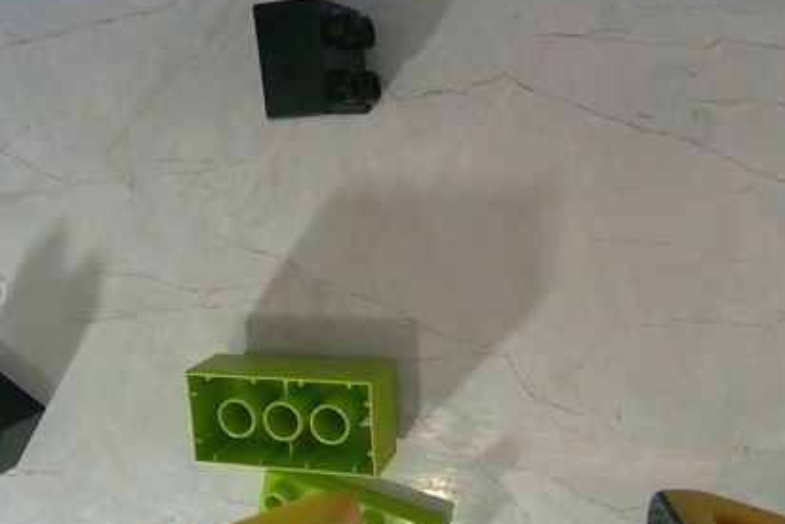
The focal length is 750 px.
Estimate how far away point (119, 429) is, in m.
0.275
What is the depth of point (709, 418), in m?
0.229
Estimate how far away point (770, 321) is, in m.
0.220
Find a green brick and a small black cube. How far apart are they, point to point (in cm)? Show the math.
Green brick: pixel (263, 410), depth ~ 23.7 cm
Small black cube: pixel (315, 39), depth ~ 20.1 cm
Difference across the image ~ 11.1 cm
Depth difference = 23.7 - 20.1 = 3.6 cm
Straight-line distance = sqrt(difference across the image**2 + depth difference**2) = sqrt(11.1**2 + 3.6**2) = 11.7 cm
